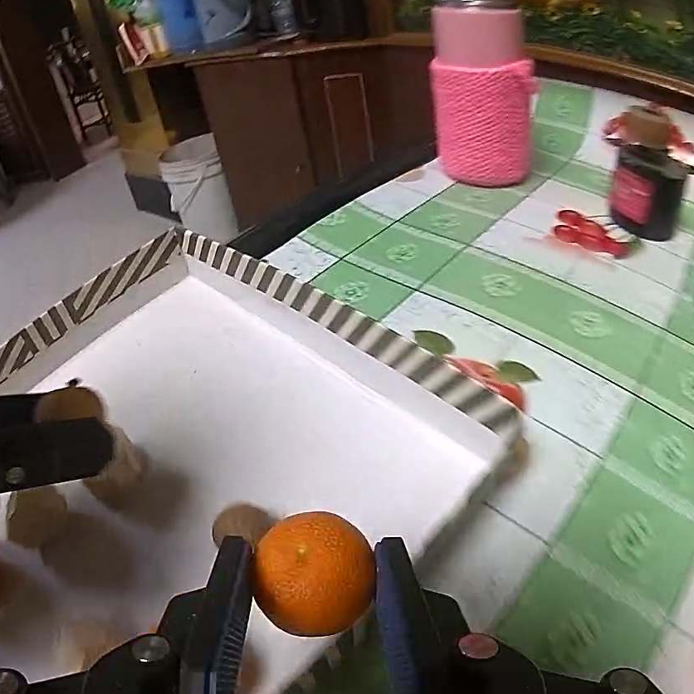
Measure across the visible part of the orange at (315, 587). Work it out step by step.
True span: about 2.9 cm
Edges: (315, 511), (315, 636)
Span in the image = 636 - 511 = 125 px
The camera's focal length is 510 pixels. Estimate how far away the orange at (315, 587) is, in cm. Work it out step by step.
Depth = focal length * true span / span in the image = 510 * 2.9 / 125 = 11.8 cm
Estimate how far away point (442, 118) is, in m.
0.336
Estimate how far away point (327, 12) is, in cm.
101.0
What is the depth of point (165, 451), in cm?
22.5
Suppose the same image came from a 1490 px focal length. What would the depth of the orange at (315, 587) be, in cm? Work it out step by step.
Depth = focal length * true span / span in the image = 1490 * 2.9 / 125 = 34.6 cm
